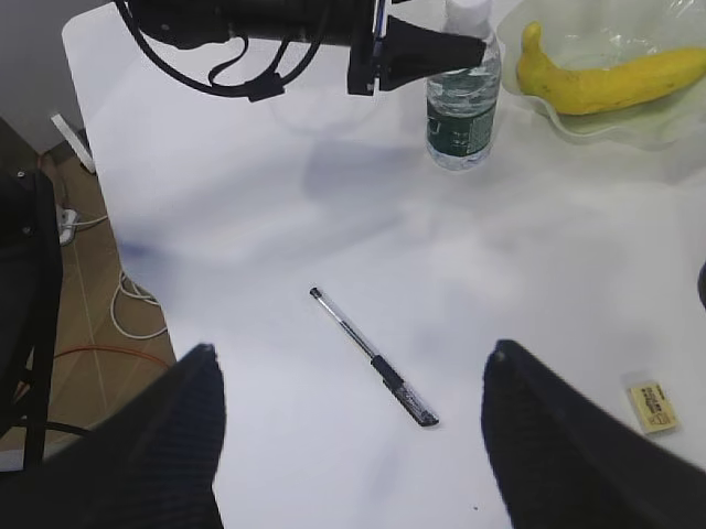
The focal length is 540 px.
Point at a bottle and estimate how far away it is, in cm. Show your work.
Pixel: (461, 105)
Opposite edges: (427, 82), (498, 88)
Size in pixels = sqrt((498 - 427)^2 + (88 - 82)^2) = 71 px
Real size ≈ 5.8 cm
Depth = focal length * real size / size in pixels = 540 * 5.8 / 71 = 44.1 cm
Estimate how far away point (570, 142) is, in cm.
52.9
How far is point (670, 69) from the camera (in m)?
0.505
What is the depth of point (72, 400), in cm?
134.1
